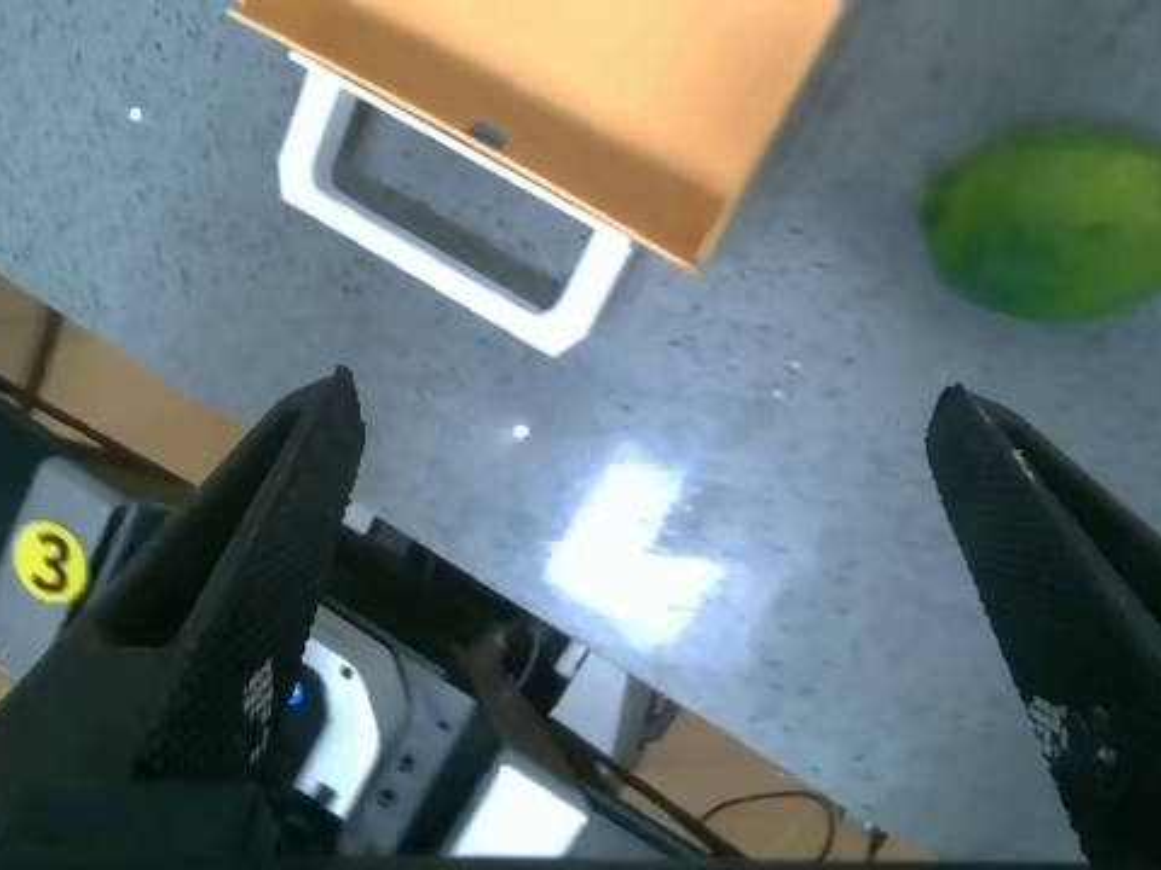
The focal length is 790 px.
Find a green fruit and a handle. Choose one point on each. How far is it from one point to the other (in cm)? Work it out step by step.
Green fruit: pixel (1067, 223), depth ≈ 23.6 cm
Handle: pixel (451, 218), depth ≈ 34.0 cm
Offset in the image plane ≈ 20.6 cm
Depth offset = 34.0 - 23.6 = 10.4 cm
Straight-line distance = √(offset in the image plane² + depth offset²) = √(20.6² + 10.4²) = 23.1 cm
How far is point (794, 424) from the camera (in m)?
0.323
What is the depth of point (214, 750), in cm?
7.3
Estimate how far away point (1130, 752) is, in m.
0.075
